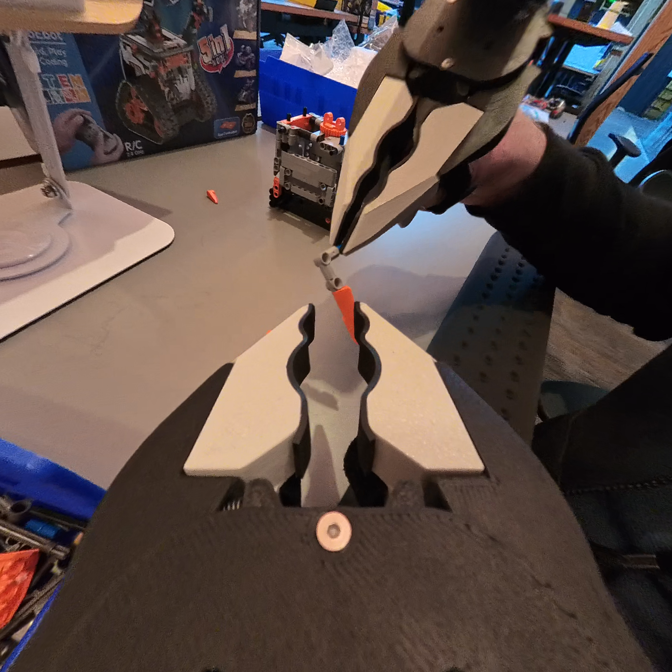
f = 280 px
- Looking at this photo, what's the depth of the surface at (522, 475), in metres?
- That's 0.062 m.
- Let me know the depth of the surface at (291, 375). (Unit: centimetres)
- 9.0 cm or so.
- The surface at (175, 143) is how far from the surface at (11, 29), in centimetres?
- Somewhere around 27.1 cm.
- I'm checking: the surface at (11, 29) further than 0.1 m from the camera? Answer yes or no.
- Yes.
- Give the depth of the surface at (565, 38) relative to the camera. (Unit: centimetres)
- I'd estimate 182.4 cm.
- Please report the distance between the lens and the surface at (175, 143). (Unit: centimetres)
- Roughly 41.6 cm from the viewpoint.
